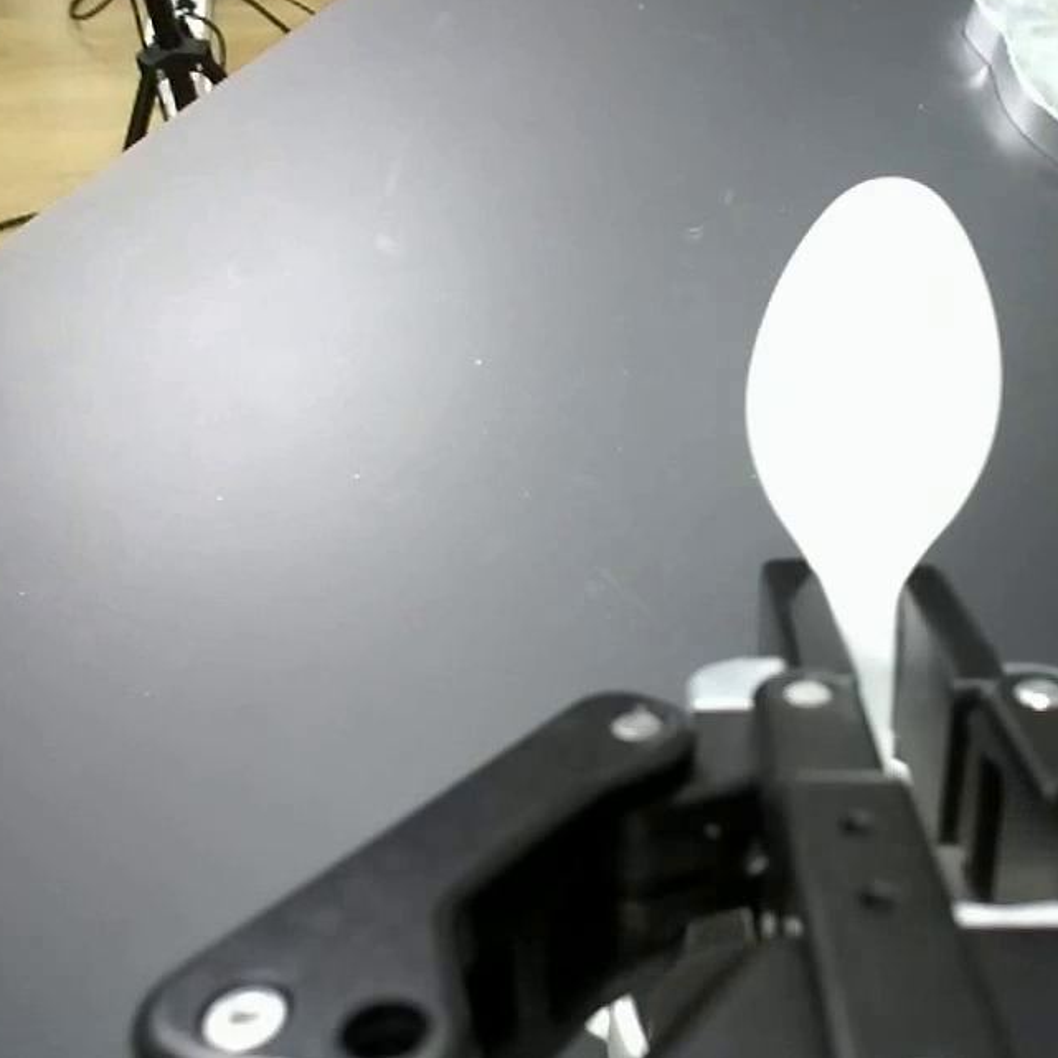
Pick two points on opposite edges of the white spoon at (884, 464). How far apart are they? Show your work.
Physical size ≈ 3.2 cm
Edge pixels: (747, 420), (968, 491)
Size in pixels = √((968 − 747)² + (491 − 420)²) = 232 px
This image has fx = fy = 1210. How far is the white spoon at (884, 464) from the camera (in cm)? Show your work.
Distance from the camera = focal length × physical size ÷ size in pixels = 1210 × 3.2 ÷ 232 = 16.7 cm
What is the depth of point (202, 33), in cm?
150.0
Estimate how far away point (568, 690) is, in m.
0.393
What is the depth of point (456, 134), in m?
0.531
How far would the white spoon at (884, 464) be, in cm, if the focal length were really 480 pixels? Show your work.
Distance from the camera = focal length × physical size ÷ size in pixels = 480 × 3.2 ÷ 232 = 6.6 cm
